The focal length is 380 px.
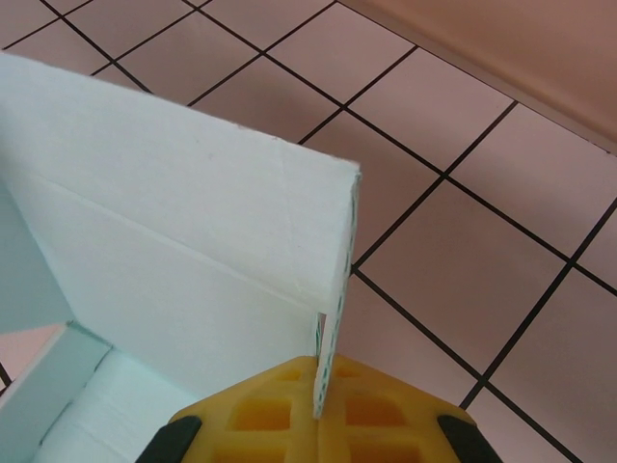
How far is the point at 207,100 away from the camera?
1.066 ft

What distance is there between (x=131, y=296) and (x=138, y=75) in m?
0.266

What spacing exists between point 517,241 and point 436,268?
0.059 m

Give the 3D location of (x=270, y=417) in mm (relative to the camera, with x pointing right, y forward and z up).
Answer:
(-7, 71, -34)

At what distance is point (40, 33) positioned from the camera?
1.241 feet

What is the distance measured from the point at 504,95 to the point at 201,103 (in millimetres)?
253

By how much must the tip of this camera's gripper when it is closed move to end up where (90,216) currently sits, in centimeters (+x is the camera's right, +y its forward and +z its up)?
(-7.8, 3.8, 4.1)

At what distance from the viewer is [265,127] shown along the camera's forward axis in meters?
0.308

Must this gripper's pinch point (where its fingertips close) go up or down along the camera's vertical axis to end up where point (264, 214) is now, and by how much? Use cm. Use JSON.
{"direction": "up", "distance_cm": 3.9}

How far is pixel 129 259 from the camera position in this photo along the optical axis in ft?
0.450

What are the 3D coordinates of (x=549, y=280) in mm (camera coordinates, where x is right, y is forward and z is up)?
(154, 240, -28)

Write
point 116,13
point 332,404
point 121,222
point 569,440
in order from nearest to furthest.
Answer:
point 332,404
point 121,222
point 569,440
point 116,13

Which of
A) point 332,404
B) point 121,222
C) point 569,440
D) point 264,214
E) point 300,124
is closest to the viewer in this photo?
point 332,404

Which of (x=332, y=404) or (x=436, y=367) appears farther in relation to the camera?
(x=436, y=367)

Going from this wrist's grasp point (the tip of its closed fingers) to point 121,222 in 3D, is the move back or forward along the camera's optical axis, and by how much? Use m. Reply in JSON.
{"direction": "forward", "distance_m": 0.031}

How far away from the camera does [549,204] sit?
10.39 inches

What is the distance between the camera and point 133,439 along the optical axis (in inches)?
8.30

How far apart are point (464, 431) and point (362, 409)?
18 mm

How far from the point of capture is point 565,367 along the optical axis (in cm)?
21.8

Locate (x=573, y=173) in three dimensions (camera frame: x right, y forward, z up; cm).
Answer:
(19.2, 27.4, 4.5)

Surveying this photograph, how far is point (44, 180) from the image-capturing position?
0.133 m

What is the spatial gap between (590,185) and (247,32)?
318 mm

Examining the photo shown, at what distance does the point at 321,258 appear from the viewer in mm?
91

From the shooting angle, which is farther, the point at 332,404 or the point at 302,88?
the point at 302,88

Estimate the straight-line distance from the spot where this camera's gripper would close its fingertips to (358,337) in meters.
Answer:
0.145

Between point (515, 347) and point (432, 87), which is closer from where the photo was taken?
point (515, 347)

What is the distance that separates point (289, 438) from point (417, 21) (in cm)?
39.0
